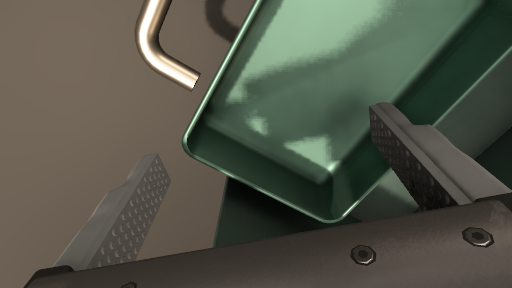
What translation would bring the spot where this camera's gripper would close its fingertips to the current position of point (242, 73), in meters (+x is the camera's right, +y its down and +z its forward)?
(-0.011, -0.041, 0.009)

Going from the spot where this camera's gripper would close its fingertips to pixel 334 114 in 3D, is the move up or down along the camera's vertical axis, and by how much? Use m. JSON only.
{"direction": "up", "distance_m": 0.019}

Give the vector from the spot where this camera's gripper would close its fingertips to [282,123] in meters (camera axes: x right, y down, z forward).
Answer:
(0.013, -0.014, 0.023)

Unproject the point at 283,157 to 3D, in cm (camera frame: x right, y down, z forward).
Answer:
(1.8, 0.9, 18.7)

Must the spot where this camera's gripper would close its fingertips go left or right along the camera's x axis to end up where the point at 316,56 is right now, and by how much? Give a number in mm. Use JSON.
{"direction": "right", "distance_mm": 29}

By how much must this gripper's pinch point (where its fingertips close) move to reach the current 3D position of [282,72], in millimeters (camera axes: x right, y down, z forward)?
(11, -41, 8)

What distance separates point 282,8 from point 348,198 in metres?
0.108

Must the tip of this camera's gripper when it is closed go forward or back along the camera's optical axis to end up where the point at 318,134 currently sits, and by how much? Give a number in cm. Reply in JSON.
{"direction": "forward", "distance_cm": 2.6}

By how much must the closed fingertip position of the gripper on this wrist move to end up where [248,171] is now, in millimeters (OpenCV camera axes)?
(-8, 14, 7)

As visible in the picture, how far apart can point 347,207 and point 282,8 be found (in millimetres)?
111

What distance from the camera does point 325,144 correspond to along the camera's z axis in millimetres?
182

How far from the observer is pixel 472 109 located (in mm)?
186

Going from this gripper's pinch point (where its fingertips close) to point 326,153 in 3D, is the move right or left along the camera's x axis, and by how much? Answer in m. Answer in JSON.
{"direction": "right", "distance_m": 0.042}

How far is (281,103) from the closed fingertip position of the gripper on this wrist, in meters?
0.032

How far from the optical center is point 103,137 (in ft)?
0.695

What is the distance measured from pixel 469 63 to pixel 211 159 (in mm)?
129

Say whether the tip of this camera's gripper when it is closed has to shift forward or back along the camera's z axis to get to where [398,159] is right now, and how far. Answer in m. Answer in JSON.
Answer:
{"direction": "back", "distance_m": 0.038}

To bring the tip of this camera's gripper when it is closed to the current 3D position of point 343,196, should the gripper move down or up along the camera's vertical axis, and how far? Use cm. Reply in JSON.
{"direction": "down", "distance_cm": 3.0}

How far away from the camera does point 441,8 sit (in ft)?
0.469

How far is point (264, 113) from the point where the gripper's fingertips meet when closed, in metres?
0.028
